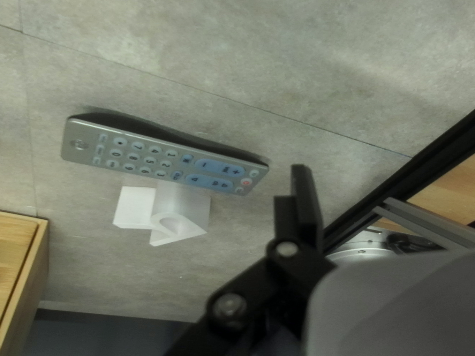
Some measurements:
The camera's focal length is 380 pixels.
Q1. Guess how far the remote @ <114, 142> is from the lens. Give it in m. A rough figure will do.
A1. 0.26 m

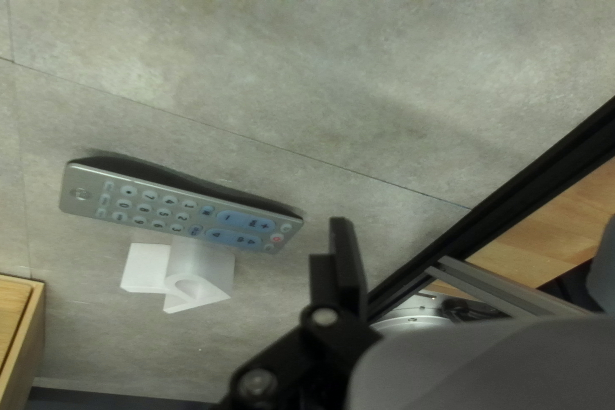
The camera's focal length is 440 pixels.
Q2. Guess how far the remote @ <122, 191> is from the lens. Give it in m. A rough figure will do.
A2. 0.26 m

